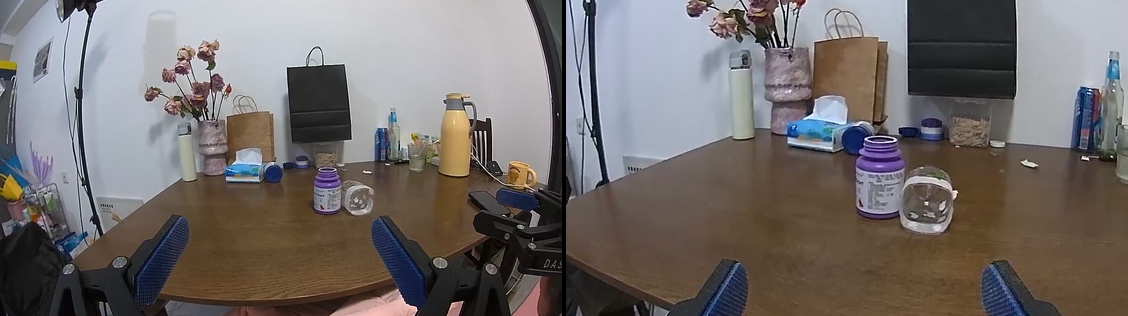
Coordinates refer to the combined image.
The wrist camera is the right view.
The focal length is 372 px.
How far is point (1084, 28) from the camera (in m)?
0.789
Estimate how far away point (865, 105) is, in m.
0.921
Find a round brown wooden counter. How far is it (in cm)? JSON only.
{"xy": [951, 296], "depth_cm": 31.2}
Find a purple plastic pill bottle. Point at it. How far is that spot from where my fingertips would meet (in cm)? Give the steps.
Where the fingertips would meet: at (867, 265), depth ≈ 12.9 cm
Purple plastic pill bottle: at (879, 178), depth ≈ 46.1 cm
Ahead = object depth - fingertip depth = 46.1 - 12.9 = 33.2 cm
Right of the fingertips ≈ 1.8 cm
Down from the fingertips ≈ -1.7 cm
Distance = √(ahead² + right² + down²) = √(33.2² + 1.8² + (-1.7)²) = 33.3 cm
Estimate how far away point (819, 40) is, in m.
1.010
